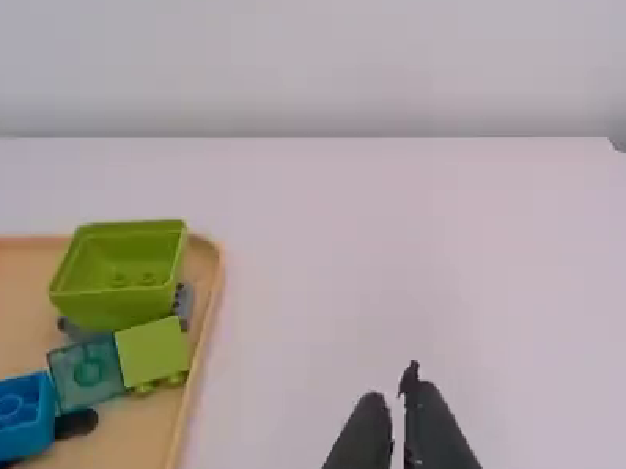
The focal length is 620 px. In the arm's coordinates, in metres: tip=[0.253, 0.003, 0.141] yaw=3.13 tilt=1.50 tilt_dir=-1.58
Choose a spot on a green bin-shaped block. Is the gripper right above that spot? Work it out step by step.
Green bin-shaped block: pixel (120, 266)
Spot straight below the gripper: below the picture
Offset right in the picture: about -0.166 m
Offset up in the picture: about 0.232 m
Picture right, in the arm's axes = (cos(yaw), sin(yaw)) = (cos(3.13), sin(3.13)) = (-1.000, 0.012)
Picture up, in the arm's axes = (-sin(yaw), cos(yaw)) = (-0.012, -1.000)
Move = offset right * picture right + offset up * picture up = -0.166 * (-1.000, 0.012) + 0.232 * (-0.012, -1.000) = (0.163, -0.234) m
Goal = tip + move = (0.253, 0.003) + (0.163, -0.234) = (0.416, -0.231) m
Length of the move = sqrt(0.163^2 + (-0.234)^2) = 0.285 m
Lined up (within 0.02 m)? 0.285 >= 0.02, so no
